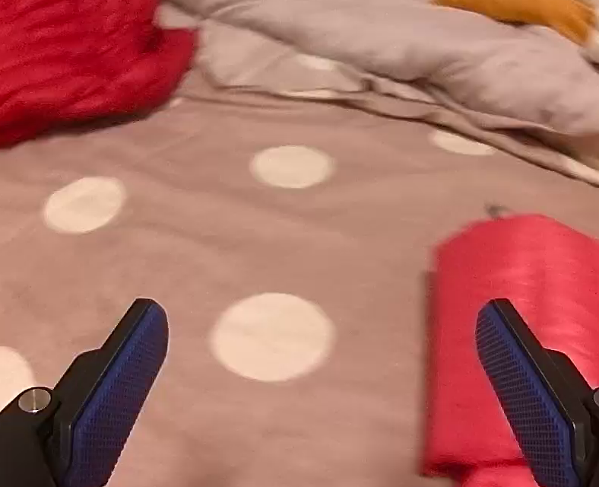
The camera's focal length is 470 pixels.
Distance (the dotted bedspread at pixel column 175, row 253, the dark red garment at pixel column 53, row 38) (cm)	30
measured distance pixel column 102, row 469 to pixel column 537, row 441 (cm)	8
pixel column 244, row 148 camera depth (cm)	43
